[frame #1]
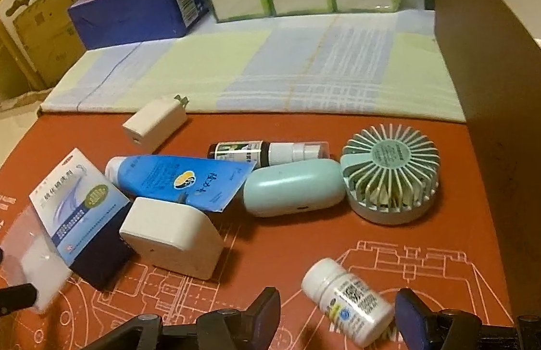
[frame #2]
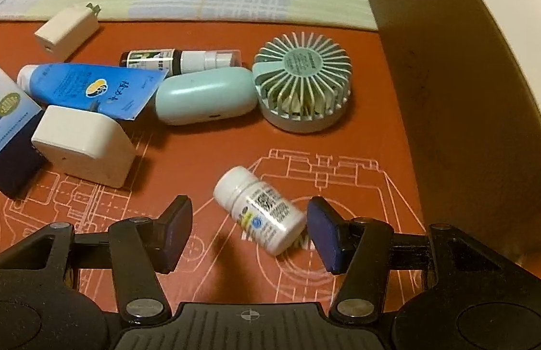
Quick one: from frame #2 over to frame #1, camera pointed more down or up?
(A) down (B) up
(B)

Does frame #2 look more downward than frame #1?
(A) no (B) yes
(B)

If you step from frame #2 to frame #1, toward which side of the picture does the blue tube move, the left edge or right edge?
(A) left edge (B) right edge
(B)

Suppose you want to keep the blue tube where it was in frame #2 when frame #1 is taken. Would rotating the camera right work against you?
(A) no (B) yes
(A)

